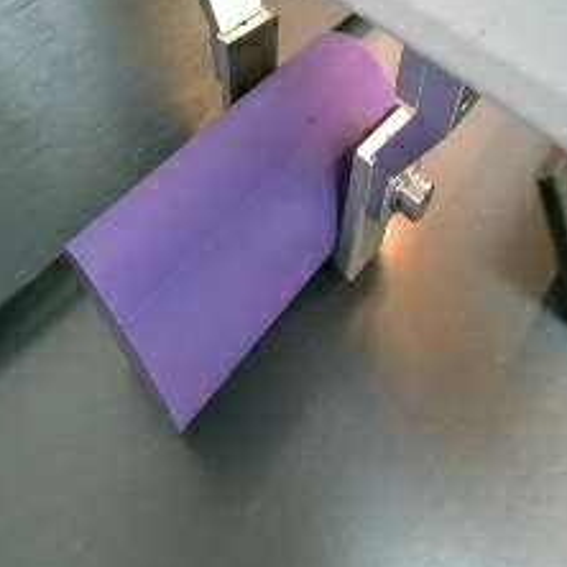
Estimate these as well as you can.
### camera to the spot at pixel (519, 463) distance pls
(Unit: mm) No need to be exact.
117 millimetres

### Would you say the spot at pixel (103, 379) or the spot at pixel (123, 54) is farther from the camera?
the spot at pixel (123, 54)

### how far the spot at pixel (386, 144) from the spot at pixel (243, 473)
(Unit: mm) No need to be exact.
83 millimetres

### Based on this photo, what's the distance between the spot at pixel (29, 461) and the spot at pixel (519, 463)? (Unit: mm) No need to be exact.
146 millimetres

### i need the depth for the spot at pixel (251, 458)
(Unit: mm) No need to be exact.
120 millimetres

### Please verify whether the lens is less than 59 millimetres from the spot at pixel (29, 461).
no

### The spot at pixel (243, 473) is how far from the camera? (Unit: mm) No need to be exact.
118 millimetres

